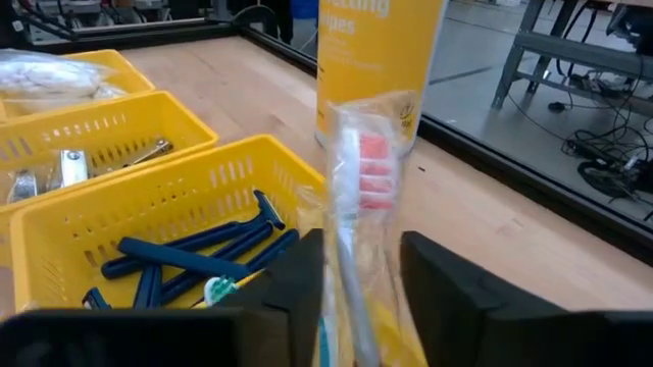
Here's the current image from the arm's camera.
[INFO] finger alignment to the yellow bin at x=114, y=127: left: 0.19 metres and up: 0.00 metres
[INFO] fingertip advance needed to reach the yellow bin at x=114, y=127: 0.19 metres
